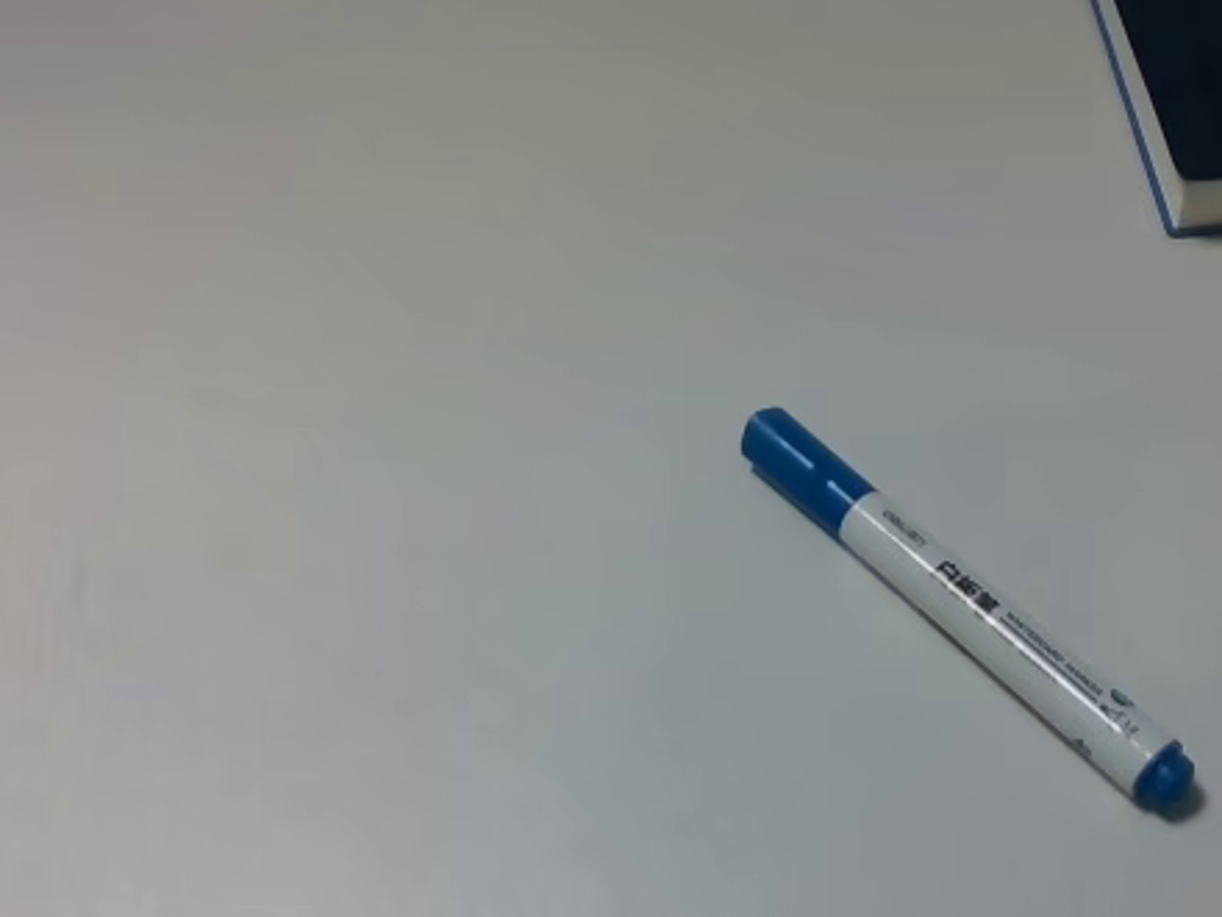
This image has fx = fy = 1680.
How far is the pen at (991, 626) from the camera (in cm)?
40.6
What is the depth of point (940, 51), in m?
0.504
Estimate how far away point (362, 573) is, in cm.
40.2
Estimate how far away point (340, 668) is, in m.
0.388
